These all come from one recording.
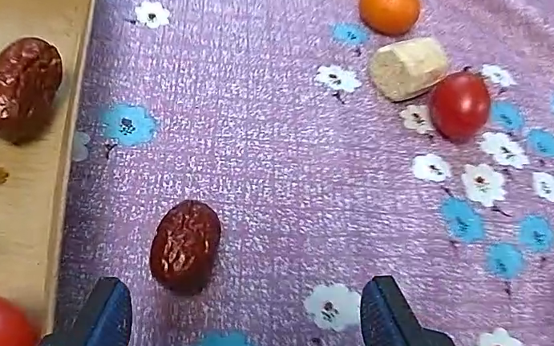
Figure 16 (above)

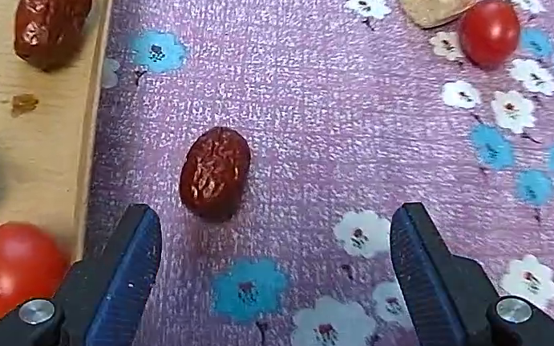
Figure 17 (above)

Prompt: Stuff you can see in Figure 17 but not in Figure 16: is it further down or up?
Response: down

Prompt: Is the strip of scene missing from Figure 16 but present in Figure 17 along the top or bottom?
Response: bottom

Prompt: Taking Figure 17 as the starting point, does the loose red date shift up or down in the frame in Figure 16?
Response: down

